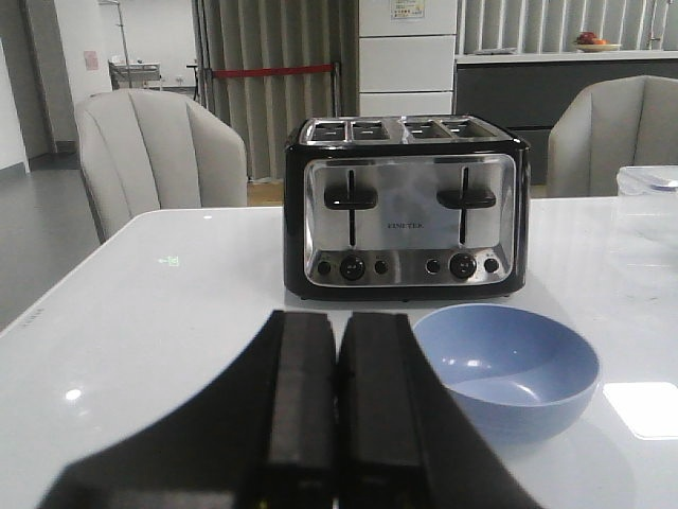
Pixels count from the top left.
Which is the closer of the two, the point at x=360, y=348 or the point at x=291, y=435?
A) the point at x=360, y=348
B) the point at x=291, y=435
B
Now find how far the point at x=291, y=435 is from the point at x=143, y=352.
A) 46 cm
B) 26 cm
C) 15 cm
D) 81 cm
A
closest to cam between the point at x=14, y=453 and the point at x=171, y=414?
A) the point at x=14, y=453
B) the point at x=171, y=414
B
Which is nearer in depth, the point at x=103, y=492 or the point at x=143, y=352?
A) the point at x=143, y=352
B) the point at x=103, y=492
B
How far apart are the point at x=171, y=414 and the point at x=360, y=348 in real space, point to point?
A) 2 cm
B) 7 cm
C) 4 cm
C
